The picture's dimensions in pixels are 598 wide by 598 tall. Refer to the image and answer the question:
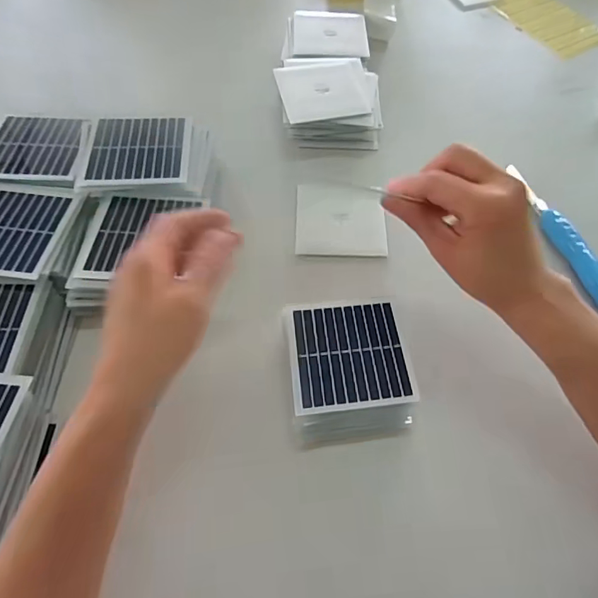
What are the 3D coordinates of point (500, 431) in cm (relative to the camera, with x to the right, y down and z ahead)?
(15.7, 10.1, 35.7)

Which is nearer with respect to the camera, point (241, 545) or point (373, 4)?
point (241, 545)

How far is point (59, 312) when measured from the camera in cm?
40.3

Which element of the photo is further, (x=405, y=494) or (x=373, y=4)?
(x=373, y=4)

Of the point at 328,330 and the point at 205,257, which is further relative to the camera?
the point at 328,330

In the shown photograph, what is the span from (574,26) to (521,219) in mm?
568

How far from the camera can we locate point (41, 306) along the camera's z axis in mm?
387

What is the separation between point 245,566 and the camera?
0.370 metres

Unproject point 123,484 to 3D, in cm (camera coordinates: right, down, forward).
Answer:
(-9.7, 10.3, 28.5)

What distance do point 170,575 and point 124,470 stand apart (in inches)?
4.54

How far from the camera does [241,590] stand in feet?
1.190

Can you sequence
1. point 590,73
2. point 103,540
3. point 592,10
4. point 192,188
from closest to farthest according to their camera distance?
point 103,540, point 192,188, point 590,73, point 592,10

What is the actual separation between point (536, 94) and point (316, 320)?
20.11 inches

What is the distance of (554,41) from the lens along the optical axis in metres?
0.628

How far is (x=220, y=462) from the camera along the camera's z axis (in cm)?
38.5

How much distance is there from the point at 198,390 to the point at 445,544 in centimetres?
22.5

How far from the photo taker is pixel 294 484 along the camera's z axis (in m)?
0.395

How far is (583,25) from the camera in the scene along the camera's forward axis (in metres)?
0.626

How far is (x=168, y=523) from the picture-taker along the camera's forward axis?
35.8 cm

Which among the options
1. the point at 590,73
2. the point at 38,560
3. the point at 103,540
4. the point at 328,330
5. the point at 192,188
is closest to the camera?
the point at 38,560

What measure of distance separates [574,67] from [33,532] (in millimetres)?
757

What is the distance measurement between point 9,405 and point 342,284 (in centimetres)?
26.2

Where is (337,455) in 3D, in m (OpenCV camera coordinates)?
(0.035, 0.128, 0.400)
